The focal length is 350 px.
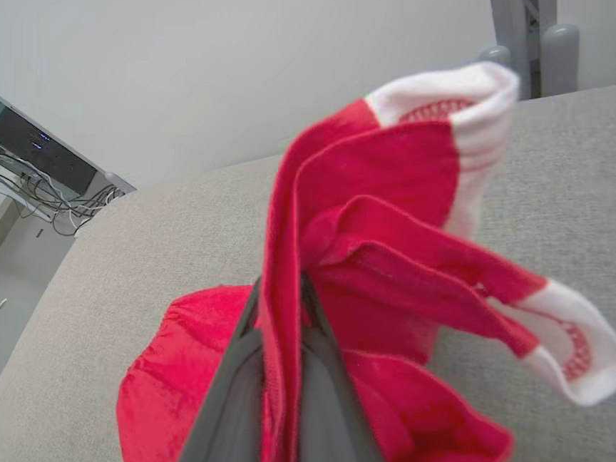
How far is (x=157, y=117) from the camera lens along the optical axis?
718 mm

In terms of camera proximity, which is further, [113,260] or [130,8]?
[130,8]

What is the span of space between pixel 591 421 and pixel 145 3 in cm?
66.2

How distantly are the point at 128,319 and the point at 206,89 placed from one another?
45.2 cm

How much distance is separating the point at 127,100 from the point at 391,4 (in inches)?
20.60

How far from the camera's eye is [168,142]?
0.77m

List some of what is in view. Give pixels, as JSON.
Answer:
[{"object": "red cloth", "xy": [281, 309]}, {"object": "white cuffs", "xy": [463, 103]}]

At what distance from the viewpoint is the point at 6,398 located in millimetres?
408

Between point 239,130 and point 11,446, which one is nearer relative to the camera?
point 11,446

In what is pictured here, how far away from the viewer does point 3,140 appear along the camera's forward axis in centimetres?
123.0

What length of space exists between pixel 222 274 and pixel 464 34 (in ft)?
1.41

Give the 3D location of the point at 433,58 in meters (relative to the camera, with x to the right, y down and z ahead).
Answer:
(0.169, -0.235, 0.503)

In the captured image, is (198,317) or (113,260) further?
(113,260)

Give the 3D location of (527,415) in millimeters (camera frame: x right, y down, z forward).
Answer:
(91, 76, 146)

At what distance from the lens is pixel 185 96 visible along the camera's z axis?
0.66 m

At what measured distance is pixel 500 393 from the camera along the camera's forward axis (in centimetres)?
15.5

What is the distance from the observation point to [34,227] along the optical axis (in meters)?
1.68

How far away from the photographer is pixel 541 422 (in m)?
0.14
